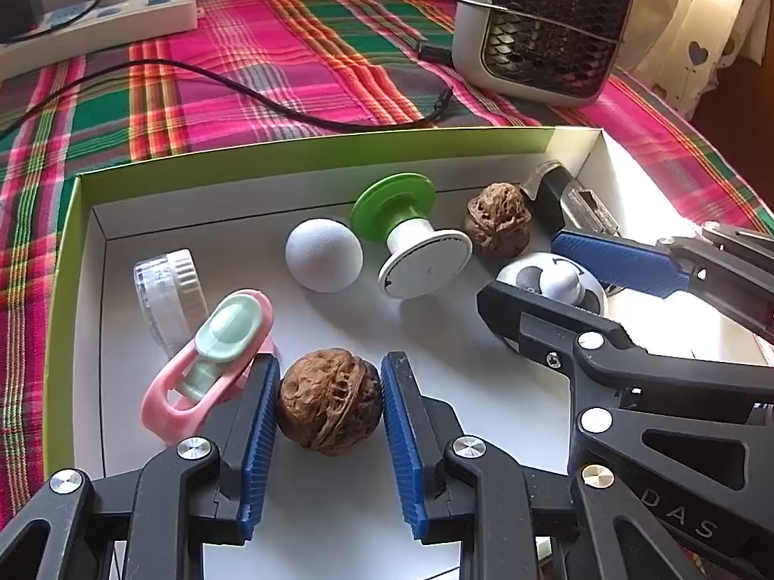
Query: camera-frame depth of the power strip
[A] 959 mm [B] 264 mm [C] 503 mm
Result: [B] 264 mm
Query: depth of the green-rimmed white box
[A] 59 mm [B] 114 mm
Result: [B] 114 mm
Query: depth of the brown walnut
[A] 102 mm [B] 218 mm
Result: [A] 102 mm
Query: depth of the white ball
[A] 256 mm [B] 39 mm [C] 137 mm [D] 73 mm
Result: [C] 137 mm
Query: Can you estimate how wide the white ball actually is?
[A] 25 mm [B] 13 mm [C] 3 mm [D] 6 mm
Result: [A] 25 mm
